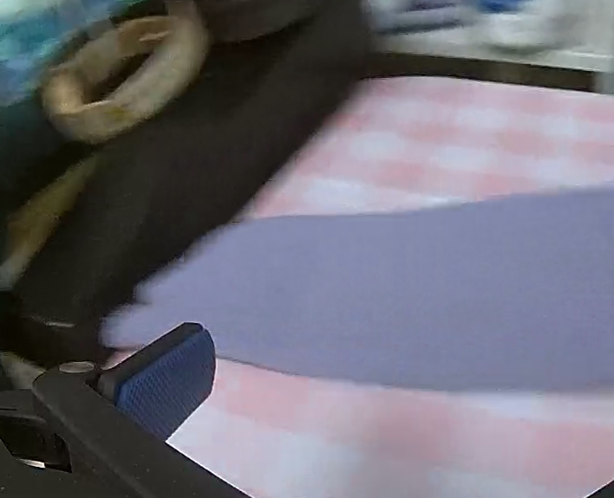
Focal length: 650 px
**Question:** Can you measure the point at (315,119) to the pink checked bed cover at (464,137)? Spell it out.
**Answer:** nine centimetres

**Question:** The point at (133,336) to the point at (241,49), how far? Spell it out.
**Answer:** eighteen centimetres

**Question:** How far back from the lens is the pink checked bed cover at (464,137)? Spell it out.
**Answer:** thirty-six centimetres

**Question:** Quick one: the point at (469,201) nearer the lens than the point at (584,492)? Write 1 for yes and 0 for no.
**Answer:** 0

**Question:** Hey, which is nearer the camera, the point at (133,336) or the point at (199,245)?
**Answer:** the point at (133,336)

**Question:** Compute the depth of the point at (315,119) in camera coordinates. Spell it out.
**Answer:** thirty-eight centimetres

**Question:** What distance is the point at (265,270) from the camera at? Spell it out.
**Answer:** twenty-eight centimetres

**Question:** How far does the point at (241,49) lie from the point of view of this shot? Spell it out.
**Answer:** thirty-six centimetres

